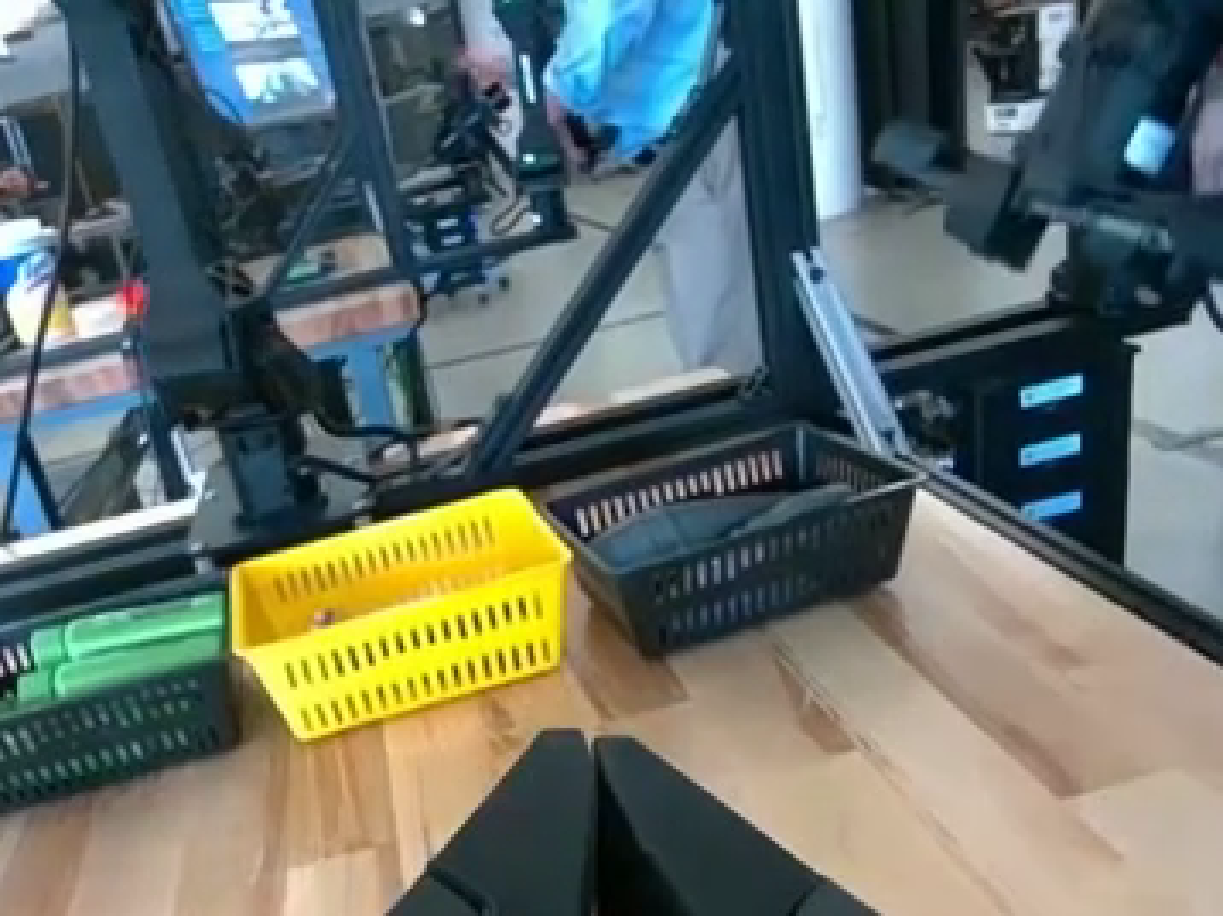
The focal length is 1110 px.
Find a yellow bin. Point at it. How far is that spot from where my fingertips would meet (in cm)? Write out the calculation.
Where the fingertips would meet: pixel (588, 805), depth ~ 11.0 cm
Yellow bin: pixel (397, 616), depth ~ 48.3 cm
Ahead = object depth - fingertip depth = 48.3 - 11.0 = 37.3 cm
Right of the fingertips ~ -4.8 cm
Down from the fingertips ~ -1.7 cm
Straight-line distance = sqrt(ahead**2 + right**2 + down**2) = sqrt(37.3**2 + (-4.8)**2 + (-1.7)**2) = 37.6 cm
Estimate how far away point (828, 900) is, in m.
0.072
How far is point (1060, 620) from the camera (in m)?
0.468
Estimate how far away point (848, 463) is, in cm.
55.9
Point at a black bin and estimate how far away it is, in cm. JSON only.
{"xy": [725, 586], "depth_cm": 50.3}
